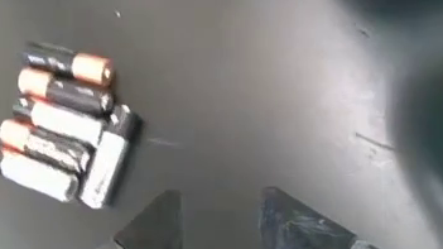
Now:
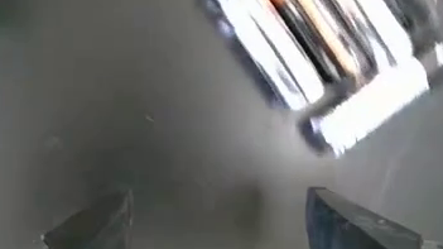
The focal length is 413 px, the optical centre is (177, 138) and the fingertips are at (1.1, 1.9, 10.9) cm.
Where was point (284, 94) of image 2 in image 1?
[57, 193]
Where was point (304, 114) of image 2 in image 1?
[74, 197]
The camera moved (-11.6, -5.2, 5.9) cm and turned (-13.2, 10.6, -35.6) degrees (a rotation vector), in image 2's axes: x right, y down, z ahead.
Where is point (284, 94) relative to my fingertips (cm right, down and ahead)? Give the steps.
Same point in image 1: (57, 193)
Lens distortion: small
Without the rotation = (57, 193) rotated by (13.2, -10.6, 35.6) degrees = (-11, -9)
Shift in x = -11 - 284 = -295 px
Pixels from centre = -11 - 177 = -188 px
Depth = (focal length * move right - pixels from centre * move ahead) / shift = (413 * (-11.6) - (-188) * 5.9) / (-295) = (-4790.8 - (-1109.2)) / (-295) = -3681.6 / (-295) = 12.5 cm
Right of the camera = (x - centre x) * depth / focal length = (284 - 177) * 12.5 / 413 = 3.2 cm
Down from the camera = (y - centre y) * depth / focal length = (94 - 138) * 12.5 / 413 = -1.3 cm
From the fingertips = (right, down, depth) - fingertips = (3.2, -1.3, 12.5) - (1.1, 1.9, 10.9) = (2.1, -3.2, 1.6) cm
Between the fingers? no
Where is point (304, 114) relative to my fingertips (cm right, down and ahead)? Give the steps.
Same point in image 1: (74, 197)
Lens distortion: small
Without the rotation = (74, 197) rotated by (13.2, -10.6, 35.6) degrees = (4, 7)
Shift in x = 4 - 304 = -300 px
Pixels from centre = 4 - 177 = -173 px
Depth = (focal length * move right - pixels from centre * move ahead) / shift = (413 * (-11.6) - (-173) * 5.9) / (-300) = (-4790.8 - (-1020.7)) / (-300) = -3770.1 / (-300) = 12.6 cm
Right of the camera = (x - centre x) * depth / focal length = (304 - 177) * 12.6 / 413 = 3.9 cm
Down from the camera = (y - centre y) * depth / focal length = (114 - 138) * 12.6 / 413 = -0.7 cm
From the fingertips = (right, down, depth) - fingertips = (3.9, -0.7, 12.6) - (1.1, 1.9, 10.9) = (2.8, -2.6, 1.7) cm
Between the fingers? no
